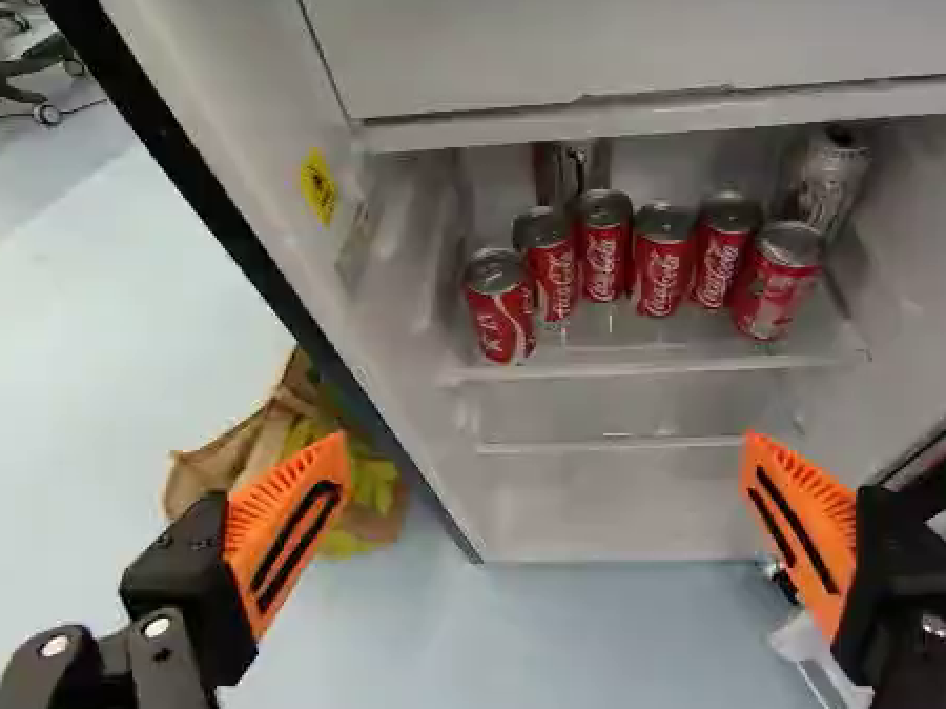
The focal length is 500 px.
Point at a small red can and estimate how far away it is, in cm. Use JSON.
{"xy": [661, 242], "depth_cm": 42.3}
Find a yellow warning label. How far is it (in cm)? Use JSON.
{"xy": [316, 179], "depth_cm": 26.2}
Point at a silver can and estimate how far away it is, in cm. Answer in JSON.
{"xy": [825, 169], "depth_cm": 40.5}
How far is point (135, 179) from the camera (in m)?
1.45
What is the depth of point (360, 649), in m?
0.68
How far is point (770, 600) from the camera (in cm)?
68.7
